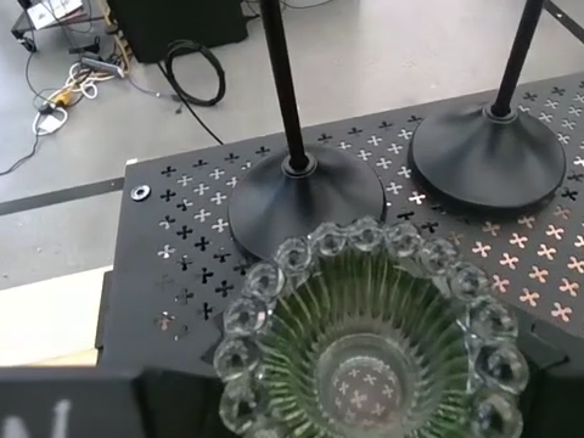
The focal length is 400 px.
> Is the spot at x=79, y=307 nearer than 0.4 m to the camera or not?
yes
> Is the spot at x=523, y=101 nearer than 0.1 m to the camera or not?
no
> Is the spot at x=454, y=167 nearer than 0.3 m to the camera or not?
yes
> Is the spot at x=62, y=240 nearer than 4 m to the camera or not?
yes
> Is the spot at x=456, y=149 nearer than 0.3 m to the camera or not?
yes
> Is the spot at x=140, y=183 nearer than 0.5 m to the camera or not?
yes
